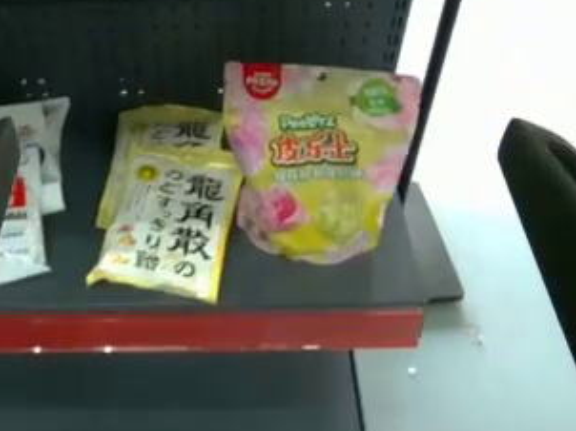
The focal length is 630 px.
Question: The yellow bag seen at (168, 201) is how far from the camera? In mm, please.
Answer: Roughly 670 mm from the viewpoint.

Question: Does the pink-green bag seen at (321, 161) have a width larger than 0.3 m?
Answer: no

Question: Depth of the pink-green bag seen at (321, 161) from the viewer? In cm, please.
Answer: It's 57.4 cm away.

